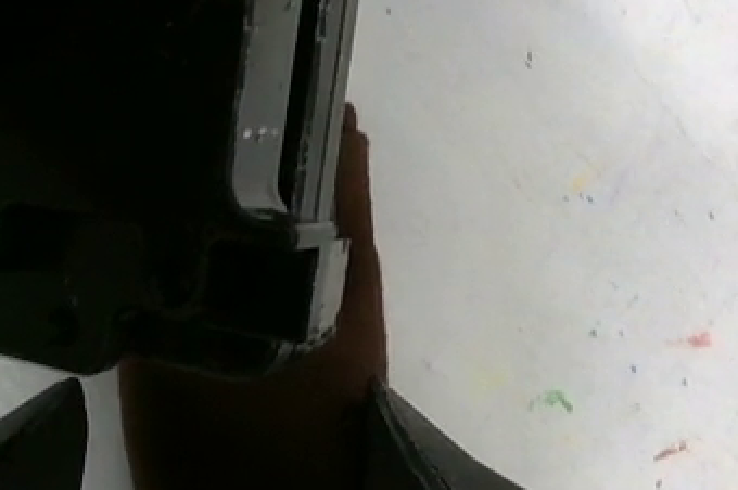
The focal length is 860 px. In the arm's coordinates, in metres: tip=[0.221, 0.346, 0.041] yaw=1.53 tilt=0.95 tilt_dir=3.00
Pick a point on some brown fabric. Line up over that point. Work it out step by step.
Brown fabric: at (246, 467)
Where the gripper would land: (221, 404)
Gap right in the image ≈ 0.004 m
Gap up in the image ≈ -0.011 m
Image right, in the arm's axes = (cos(yaw), sin(yaw)) = (cos(1.53), sin(1.53)) = (0.041, 0.999)
Image up, in the arm's axes = (-sin(yaw), cos(yaw)) = (-0.999, 0.041)
Move = gap right * image right + gap up * image up = 0.004 * (0.041, 0.999) + (-0.011) * (-0.999, 0.041) = (0.011, 0.004) m
Goal = tip + move = (0.221, 0.346) + (0.011, 0.004) = (0.232, 0.350) m
Length of the move = sqrt(0.011^2 + 0.004^2) = 0.012 m
Lined up before the move (within 0.02 m)? 0.012 < 0.02, so yes
